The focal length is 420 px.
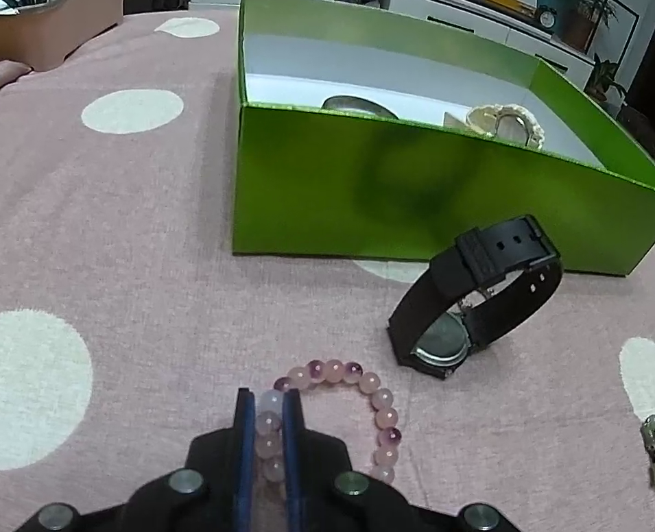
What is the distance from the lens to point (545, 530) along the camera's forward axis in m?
0.126

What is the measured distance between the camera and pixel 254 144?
0.470ft

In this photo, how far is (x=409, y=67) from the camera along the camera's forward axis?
0.328m

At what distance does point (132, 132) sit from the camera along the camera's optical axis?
236 millimetres

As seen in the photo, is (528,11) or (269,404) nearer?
(269,404)

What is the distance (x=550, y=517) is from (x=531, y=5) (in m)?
2.441

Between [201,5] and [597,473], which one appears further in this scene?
[201,5]

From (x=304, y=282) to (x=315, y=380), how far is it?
1.90 inches

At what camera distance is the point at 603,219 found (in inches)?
7.86

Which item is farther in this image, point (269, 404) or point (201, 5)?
point (201, 5)

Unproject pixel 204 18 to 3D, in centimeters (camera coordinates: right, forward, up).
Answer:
(-13.2, 41.9, 29.4)

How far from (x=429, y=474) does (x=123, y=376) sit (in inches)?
4.59

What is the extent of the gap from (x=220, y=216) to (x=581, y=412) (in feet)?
0.661

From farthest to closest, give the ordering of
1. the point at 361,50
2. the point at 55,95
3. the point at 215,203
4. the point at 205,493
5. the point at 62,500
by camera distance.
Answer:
the point at 361,50 → the point at 55,95 → the point at 215,203 → the point at 62,500 → the point at 205,493

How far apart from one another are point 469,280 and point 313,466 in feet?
0.270

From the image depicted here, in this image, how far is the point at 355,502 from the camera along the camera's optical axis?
6.7 cm

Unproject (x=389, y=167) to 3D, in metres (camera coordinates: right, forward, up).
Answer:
(0.025, 0.159, 0.038)

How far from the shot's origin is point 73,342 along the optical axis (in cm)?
13.8

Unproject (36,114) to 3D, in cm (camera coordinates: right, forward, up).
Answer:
(-20.5, 23.8, 11.5)

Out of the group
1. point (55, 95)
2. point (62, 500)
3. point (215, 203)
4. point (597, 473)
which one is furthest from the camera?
point (55, 95)

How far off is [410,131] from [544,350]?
4.92 inches

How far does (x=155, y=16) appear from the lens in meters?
0.413

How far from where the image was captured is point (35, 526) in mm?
47
